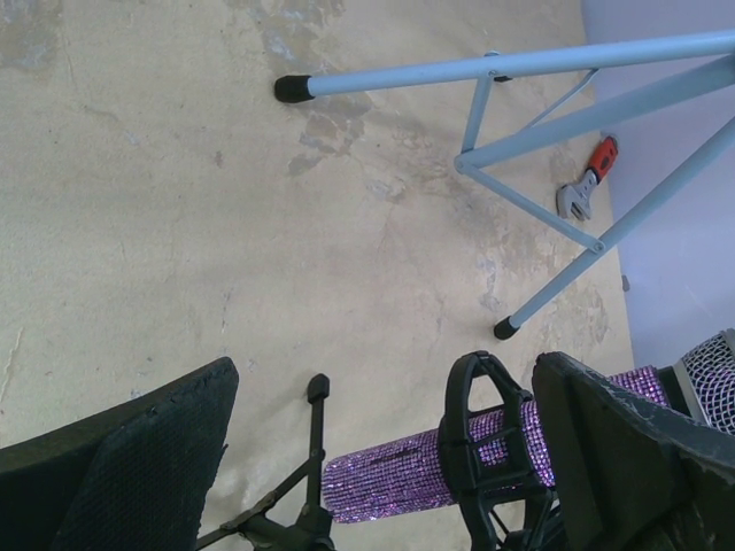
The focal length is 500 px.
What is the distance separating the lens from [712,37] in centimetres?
26.3

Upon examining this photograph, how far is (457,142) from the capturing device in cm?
50.6

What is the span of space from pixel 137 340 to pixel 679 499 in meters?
0.286

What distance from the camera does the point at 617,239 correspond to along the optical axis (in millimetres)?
380

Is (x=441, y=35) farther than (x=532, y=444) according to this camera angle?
Yes

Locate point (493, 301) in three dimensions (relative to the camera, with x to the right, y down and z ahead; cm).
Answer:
(13.3, 2.7, 51.1)

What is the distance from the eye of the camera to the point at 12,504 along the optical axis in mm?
67

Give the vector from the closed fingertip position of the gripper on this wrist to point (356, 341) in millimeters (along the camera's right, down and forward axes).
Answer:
(-15, 26, 244)

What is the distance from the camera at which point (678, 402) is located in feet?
0.607

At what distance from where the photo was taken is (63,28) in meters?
0.289

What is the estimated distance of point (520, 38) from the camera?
61.5cm

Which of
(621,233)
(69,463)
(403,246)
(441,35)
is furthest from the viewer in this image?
(441,35)

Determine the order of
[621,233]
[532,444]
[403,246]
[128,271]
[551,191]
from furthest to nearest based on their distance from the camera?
[551,191] > [403,246] > [621,233] > [128,271] > [532,444]

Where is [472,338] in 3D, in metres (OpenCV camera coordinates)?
(0.105, 0.062, 0.483)

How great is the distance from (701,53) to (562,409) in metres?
0.267

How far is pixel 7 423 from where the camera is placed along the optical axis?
253 mm

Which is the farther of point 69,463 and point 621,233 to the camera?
point 621,233

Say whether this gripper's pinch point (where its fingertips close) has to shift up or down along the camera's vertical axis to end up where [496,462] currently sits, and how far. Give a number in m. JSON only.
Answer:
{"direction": "down", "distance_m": 0.055}

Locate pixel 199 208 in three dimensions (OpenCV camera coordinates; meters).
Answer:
(-0.106, -0.042, 0.325)

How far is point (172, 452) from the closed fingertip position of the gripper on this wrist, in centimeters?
6.3

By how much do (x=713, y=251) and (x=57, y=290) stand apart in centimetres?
76.4

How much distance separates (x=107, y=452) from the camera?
8.7 cm

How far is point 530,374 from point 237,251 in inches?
14.13

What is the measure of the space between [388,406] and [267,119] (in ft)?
0.788

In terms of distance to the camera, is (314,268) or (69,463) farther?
(314,268)

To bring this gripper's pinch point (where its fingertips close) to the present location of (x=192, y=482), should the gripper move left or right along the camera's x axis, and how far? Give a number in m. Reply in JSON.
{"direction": "left", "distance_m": 0.049}

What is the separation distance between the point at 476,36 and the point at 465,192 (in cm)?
19.3
